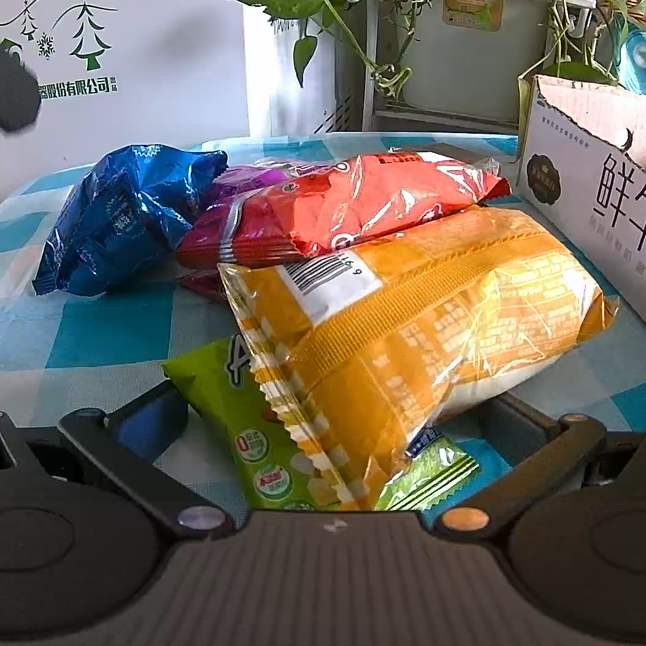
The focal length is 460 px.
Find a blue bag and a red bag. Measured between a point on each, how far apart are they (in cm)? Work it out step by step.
Blue bag: pixel (128, 215), depth ≈ 17.1 cm
Red bag: pixel (364, 199), depth ≈ 13.1 cm
Difference in the image plane ≈ 9.2 cm
Depth difference = 17.1 - 13.1 = 4.0 cm
Total distance = sqrt(difference in the image plane^2 + depth difference^2) = sqrt(9.2^2 + 4.0^2) = 10.0 cm
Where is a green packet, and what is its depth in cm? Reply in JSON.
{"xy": [442, 467], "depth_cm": 11.8}
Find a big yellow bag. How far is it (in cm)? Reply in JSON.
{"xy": [370, 342], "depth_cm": 10.5}
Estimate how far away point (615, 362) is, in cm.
16.9
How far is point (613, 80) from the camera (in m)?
0.37
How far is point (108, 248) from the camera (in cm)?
17.4
